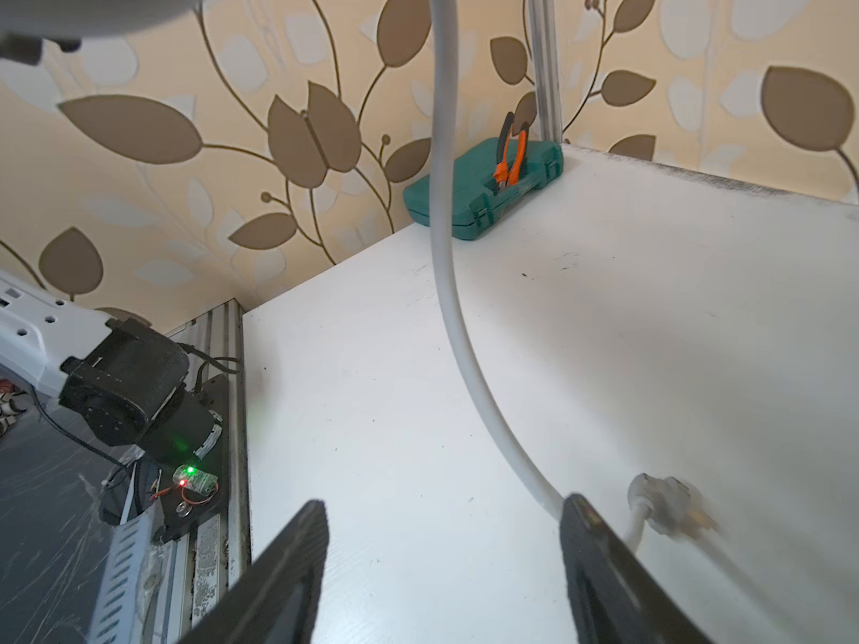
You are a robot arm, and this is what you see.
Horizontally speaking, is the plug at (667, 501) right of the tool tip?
Yes
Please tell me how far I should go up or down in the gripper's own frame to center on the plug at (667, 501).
0.120 m down
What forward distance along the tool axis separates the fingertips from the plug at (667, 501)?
Approx. 0.101 m
